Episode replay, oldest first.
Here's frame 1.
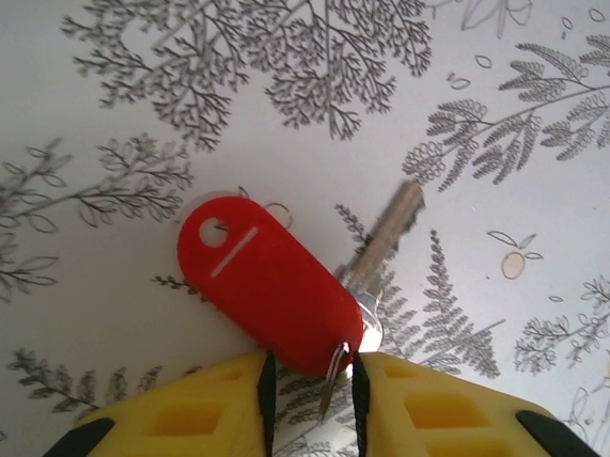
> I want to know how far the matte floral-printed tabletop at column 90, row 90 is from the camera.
~7.9 cm
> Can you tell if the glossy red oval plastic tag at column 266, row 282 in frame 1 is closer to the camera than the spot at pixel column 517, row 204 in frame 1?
yes
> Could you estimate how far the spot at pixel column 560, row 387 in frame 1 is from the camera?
~13.2 cm
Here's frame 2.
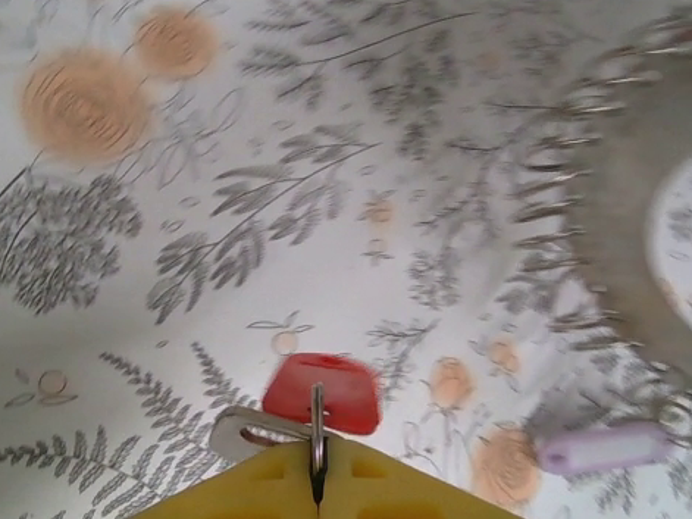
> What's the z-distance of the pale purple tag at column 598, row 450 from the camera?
~22.4 cm
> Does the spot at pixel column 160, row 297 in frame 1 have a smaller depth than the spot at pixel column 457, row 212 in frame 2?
yes
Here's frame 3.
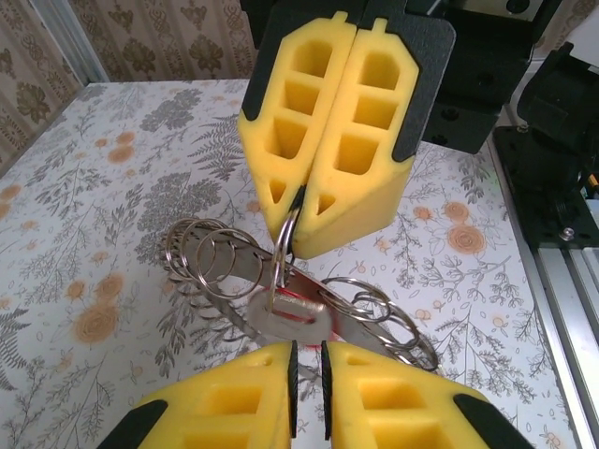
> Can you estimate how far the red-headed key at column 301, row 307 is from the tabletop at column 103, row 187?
~49.0 cm
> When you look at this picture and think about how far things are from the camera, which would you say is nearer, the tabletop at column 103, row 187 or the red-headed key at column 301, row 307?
the red-headed key
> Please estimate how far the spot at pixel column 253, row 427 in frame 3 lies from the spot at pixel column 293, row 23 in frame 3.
~10.0 cm
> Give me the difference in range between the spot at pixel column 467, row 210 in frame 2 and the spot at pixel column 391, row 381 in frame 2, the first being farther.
~3.3 cm
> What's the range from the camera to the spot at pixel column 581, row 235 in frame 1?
~13.0 cm
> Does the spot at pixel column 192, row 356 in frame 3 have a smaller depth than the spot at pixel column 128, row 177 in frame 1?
no
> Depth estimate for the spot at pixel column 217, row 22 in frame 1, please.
~8.6 cm
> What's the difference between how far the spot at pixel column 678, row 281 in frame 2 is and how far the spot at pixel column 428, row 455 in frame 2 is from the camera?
~7.3 cm
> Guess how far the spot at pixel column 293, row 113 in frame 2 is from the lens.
~21.8 cm
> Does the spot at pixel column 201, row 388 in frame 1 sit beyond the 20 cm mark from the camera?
no
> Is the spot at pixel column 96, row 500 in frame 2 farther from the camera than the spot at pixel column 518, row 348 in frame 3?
no
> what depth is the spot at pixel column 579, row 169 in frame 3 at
~38.8 cm
